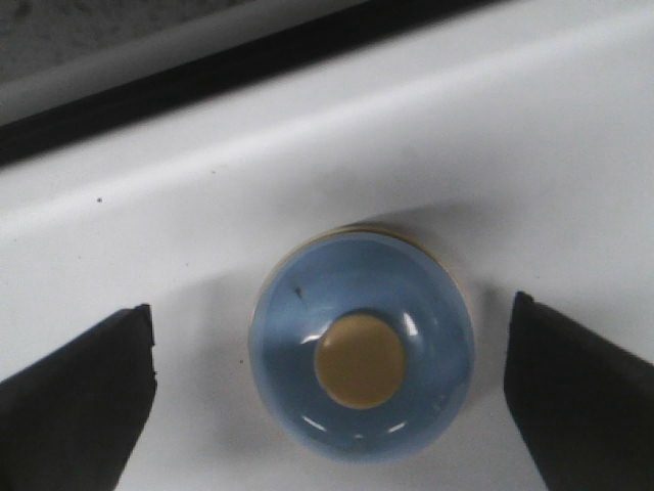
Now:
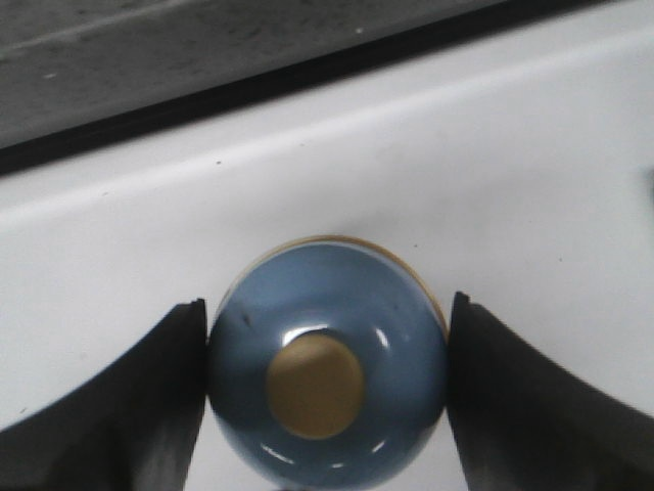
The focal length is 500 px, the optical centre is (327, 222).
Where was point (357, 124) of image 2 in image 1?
[305, 127]
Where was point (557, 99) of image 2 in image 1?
[591, 84]
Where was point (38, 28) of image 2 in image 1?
out of view
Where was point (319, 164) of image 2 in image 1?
[253, 183]
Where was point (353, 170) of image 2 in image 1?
[299, 191]
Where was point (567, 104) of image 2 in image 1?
[606, 91]
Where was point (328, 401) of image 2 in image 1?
moved
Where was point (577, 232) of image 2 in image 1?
[622, 277]
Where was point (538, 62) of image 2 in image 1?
[562, 32]
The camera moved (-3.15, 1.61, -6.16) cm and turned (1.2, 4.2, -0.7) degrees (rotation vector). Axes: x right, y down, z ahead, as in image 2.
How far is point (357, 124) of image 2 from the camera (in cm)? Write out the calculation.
Match in image 1: (305, 127)
Lens distortion: small
Without the rotation = (305, 127) rotated by (-1.2, -4.2, 0.7) degrees = (269, 137)
Shift in x = 269 - 357 = -88 px
Pixels from centre = 269 - 327 = -58 px
Depth = (focal length * move right - pixels from centre * move ahead) / shift = (500 * (-3.15) - (-58) * (-6.16)) / (-88) = (-1575 - 357.28) / (-88) = -1932.28 / (-88) = 22.0 cm
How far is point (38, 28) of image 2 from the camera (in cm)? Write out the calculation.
Match in image 1: out of view, so can't triangulate
Estimated depth ~ 12.4 cm
